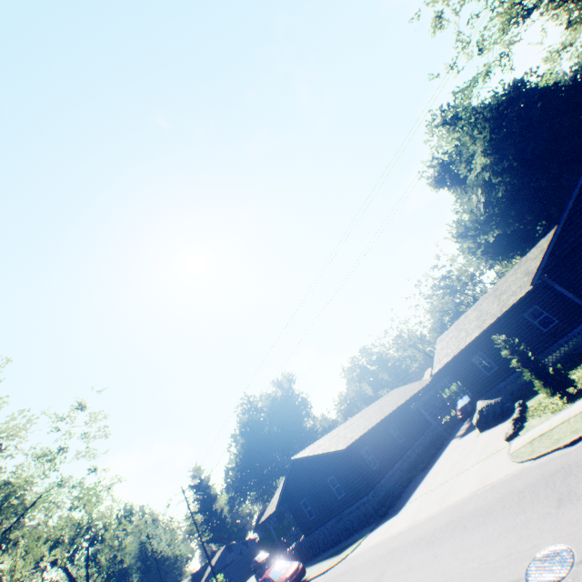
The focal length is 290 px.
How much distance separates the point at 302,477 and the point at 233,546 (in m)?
37.1

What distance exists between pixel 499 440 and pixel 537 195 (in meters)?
29.8

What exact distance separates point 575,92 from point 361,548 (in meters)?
51.2

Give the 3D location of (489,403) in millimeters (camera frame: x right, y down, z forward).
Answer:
(12803, 7236, 18750)

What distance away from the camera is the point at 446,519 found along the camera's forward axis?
37.1 ft

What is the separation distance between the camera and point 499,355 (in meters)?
21.8

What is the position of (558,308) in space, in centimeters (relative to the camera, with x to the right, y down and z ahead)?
(1785, 118, 1939)

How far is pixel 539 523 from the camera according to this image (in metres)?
7.22

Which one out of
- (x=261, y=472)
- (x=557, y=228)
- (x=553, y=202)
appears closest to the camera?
(x=557, y=228)

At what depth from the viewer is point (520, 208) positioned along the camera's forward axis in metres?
32.8

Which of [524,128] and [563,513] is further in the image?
[524,128]

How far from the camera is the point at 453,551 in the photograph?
8977 mm

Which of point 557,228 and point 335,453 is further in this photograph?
point 335,453

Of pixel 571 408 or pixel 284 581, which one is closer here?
pixel 571 408

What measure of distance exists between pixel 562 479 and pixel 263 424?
3111 inches

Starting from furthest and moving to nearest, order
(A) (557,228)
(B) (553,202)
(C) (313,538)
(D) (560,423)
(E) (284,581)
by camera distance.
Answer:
(B) (553,202), (C) (313,538), (E) (284,581), (A) (557,228), (D) (560,423)

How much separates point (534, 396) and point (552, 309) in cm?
629

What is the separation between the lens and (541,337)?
2009 cm

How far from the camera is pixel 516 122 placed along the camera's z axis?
3666 cm

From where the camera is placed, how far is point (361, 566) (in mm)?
13711

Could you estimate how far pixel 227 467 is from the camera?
72062mm

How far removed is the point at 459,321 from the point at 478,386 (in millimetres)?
6582

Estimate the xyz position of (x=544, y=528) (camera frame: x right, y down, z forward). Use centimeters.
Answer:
(603, 567, 693)
